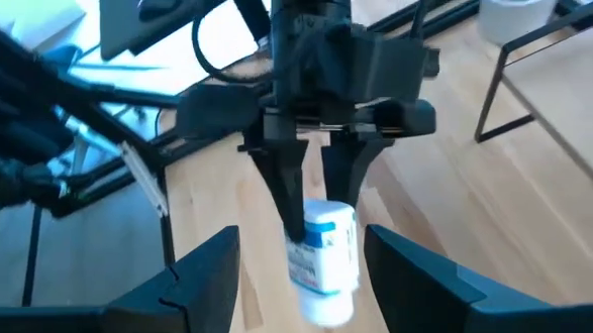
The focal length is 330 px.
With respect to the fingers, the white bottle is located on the right.
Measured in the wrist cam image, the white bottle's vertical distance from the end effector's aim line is 7.3 centimeters down.
